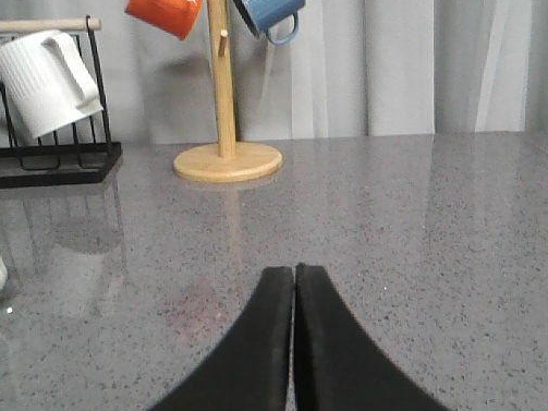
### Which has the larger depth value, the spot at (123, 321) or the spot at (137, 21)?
spot at (137, 21)

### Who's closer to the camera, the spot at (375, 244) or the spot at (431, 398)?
spot at (431, 398)

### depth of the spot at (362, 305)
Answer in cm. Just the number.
36.1

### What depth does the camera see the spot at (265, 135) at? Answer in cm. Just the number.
75.8

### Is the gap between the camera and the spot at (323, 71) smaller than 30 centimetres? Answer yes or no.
No

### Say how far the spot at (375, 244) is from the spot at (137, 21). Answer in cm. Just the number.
47.8

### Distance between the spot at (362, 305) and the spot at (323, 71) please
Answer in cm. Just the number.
43.8

